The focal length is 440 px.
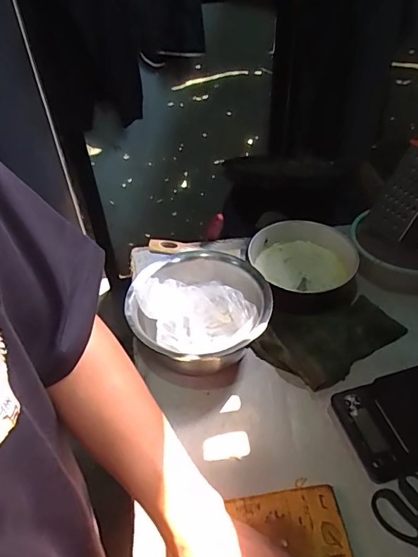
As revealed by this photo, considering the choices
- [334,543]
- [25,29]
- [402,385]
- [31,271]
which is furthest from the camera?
[25,29]

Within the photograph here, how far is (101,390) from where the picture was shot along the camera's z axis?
0.413 metres

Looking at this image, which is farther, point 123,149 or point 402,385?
point 123,149

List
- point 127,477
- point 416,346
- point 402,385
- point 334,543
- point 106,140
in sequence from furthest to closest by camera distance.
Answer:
point 106,140 → point 416,346 → point 402,385 → point 334,543 → point 127,477

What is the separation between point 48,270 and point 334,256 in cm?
57.8

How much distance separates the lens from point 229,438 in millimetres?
614

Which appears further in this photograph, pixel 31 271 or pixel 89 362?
pixel 89 362

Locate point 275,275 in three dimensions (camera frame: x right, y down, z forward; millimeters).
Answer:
(121, -5, 794)

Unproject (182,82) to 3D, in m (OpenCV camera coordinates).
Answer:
(-0.096, -0.719, 1.633)

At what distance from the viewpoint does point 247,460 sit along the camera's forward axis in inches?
23.32

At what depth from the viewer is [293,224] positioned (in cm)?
83.8

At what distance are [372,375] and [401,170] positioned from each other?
39.7cm

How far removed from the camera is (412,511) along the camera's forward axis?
20.75 inches

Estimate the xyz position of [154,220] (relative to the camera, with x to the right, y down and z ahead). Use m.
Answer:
(-0.241, -0.260, 1.982)

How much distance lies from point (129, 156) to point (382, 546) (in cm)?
157.8

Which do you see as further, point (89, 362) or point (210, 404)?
point (210, 404)

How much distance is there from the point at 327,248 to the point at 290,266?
8.6cm

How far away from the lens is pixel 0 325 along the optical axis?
1.041 feet

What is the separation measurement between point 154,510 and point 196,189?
1657mm

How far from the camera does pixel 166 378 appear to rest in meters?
0.685

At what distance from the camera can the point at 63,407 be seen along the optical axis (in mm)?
416

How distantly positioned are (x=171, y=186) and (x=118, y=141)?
30.7cm

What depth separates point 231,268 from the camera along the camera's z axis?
74.8 centimetres
